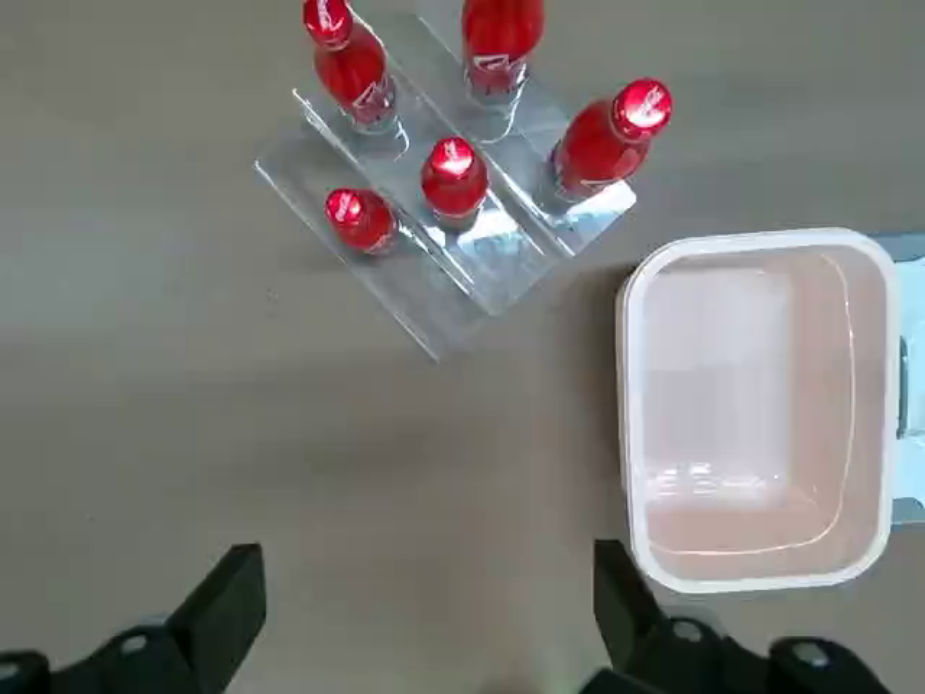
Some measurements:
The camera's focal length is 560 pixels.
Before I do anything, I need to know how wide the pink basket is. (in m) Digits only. 0.255
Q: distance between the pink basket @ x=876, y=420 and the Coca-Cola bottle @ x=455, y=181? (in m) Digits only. 0.459
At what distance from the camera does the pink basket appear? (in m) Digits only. 0.521
